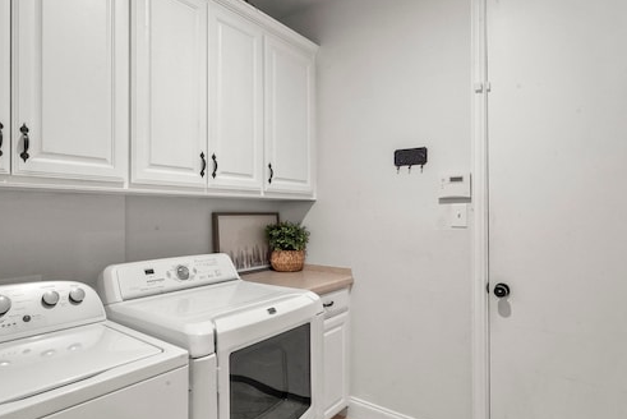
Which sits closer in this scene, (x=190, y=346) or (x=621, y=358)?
(x=190, y=346)

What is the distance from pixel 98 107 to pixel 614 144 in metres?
2.09

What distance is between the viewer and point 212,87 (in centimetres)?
179

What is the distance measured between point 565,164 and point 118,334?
6.42 feet

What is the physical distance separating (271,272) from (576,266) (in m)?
1.61

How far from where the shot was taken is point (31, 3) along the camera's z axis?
1148 mm

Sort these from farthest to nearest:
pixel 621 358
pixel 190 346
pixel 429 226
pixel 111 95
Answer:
pixel 429 226, pixel 621 358, pixel 111 95, pixel 190 346

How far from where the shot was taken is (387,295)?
2291 millimetres

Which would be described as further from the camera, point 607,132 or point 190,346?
point 607,132

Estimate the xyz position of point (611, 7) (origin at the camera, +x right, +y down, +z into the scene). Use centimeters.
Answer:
(125, -86, 164)

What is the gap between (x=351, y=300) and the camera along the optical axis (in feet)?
7.98

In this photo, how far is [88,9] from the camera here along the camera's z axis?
1.30 meters

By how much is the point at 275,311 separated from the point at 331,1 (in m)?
2.09

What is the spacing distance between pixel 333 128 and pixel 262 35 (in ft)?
2.46

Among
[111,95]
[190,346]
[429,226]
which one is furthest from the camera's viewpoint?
[429,226]

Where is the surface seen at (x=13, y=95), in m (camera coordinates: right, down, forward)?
(-0.96, -0.36, 1.12)

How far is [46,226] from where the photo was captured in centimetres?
149

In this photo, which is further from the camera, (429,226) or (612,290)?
(429,226)

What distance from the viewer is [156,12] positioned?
1516 mm

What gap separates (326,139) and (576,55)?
1.38 meters

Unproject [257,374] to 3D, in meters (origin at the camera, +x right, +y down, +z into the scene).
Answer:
(-0.21, 0.60, 1.38)

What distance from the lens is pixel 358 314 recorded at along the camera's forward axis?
2.41 m

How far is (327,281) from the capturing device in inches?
86.1
